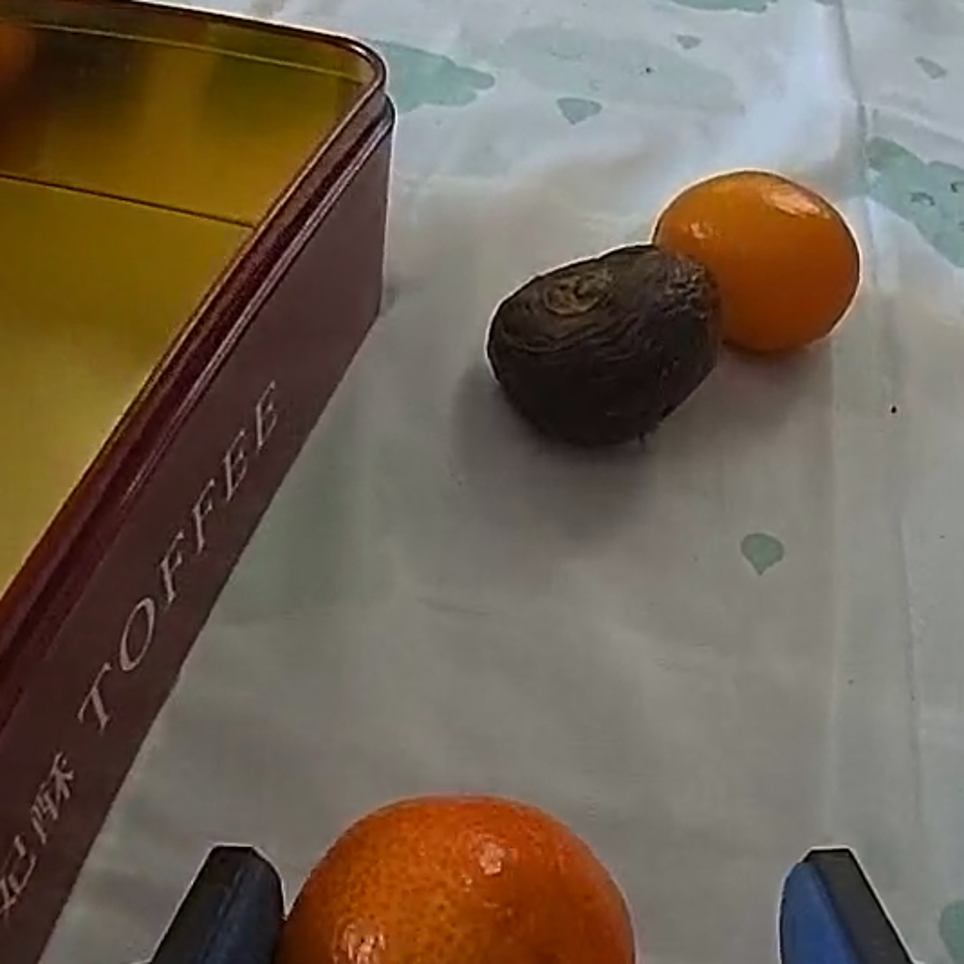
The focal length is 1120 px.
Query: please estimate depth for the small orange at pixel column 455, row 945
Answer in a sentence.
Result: I'd say 105 millimeters.
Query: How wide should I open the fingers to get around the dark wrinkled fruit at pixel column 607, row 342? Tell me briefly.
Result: About 38 millimeters across.
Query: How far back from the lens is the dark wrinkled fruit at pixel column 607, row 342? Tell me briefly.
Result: Around 175 millimeters.
